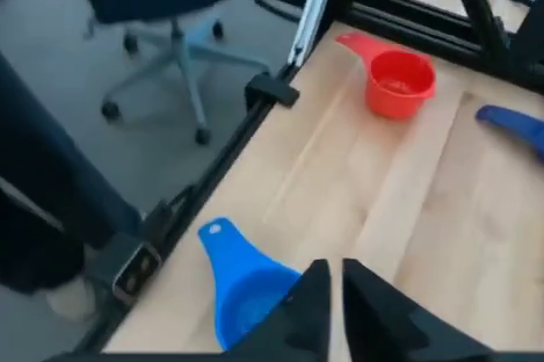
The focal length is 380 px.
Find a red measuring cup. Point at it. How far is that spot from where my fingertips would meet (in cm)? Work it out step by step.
Where the fingertips would meet: at (338, 274), depth ≈ 10.9 cm
Red measuring cup: at (394, 91), depth ≈ 44.5 cm
Ahead = object depth − fingertip depth = 44.5 − 10.9 = 33.6 cm
Right of the fingertips ≈ 10.0 cm
Down from the fingertips ≈ -16.0 cm
Total distance = √(ahead² + right² + down²) = √(33.6² + 10.0² + (-16.0)²) = 38.5 cm
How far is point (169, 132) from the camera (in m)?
1.435
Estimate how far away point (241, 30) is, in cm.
172.6
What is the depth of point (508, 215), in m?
0.390
